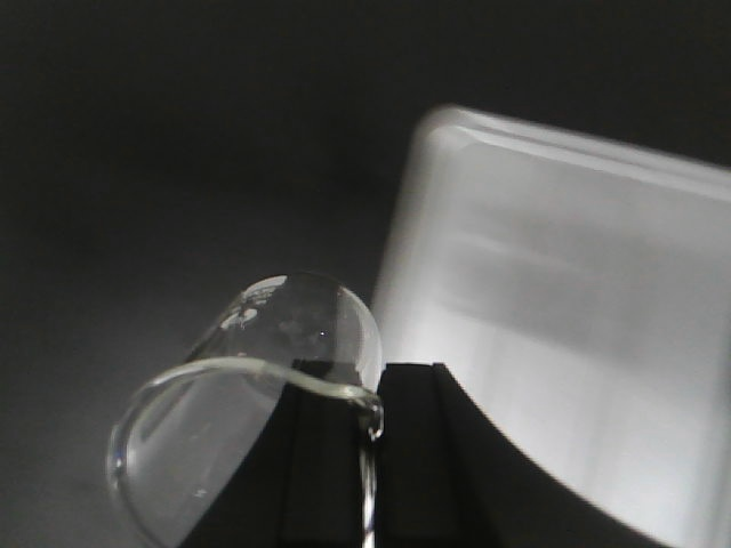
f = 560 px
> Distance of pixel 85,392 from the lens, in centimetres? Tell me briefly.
Pixel 85,392 has a depth from the camera of 29.7 cm.
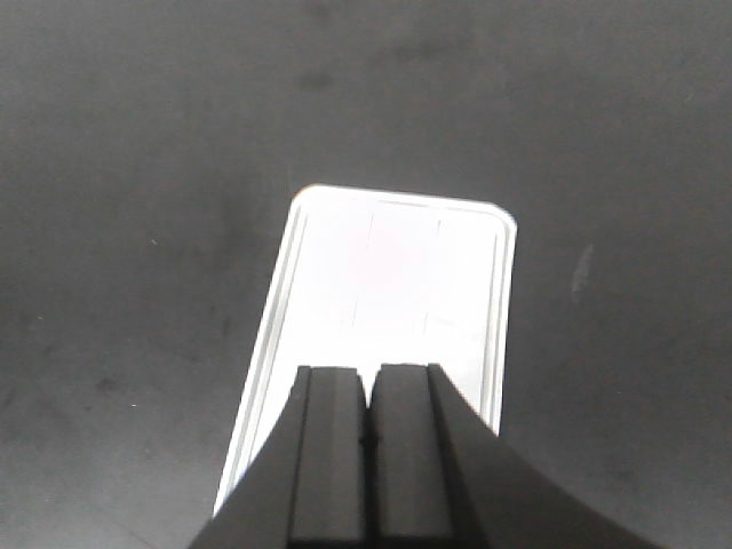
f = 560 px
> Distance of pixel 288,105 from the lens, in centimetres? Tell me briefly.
Pixel 288,105 has a depth from the camera of 43.9 cm.
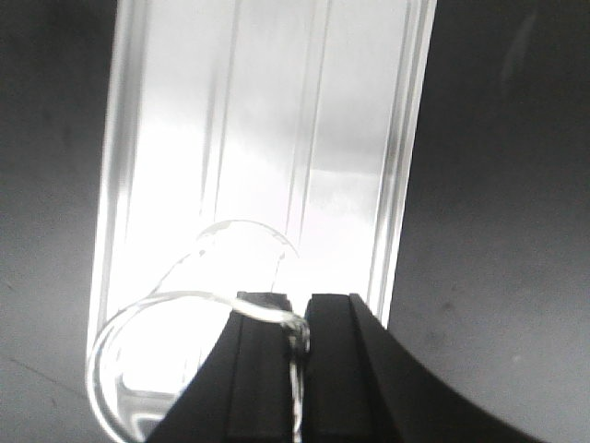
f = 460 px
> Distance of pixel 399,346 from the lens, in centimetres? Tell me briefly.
Pixel 399,346 has a depth from the camera of 8.7 cm.
